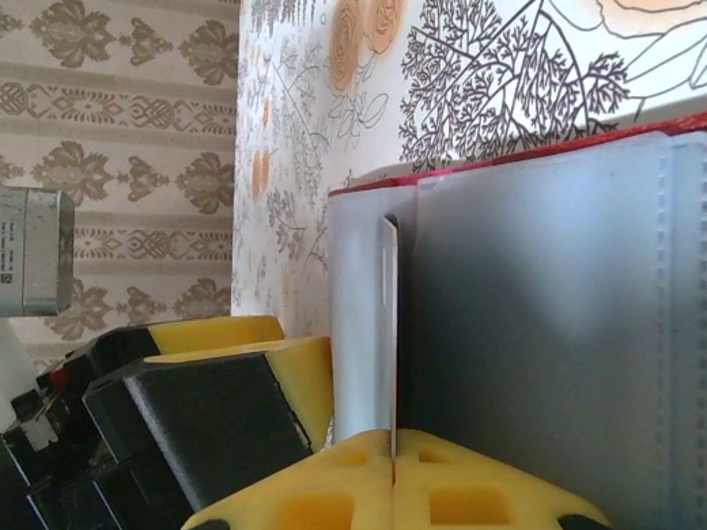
far object the surface at (113, 63) vs the surface at (526, 311): the surface at (113, 63)
3D dist the surface at (282, 333) to the surface at (113, 63): 0.423 metres
the surface at (577, 201) z-depth: 0.071 metres
greater camera distance (the surface at (94, 484), the surface at (93, 358)): the surface at (93, 358)
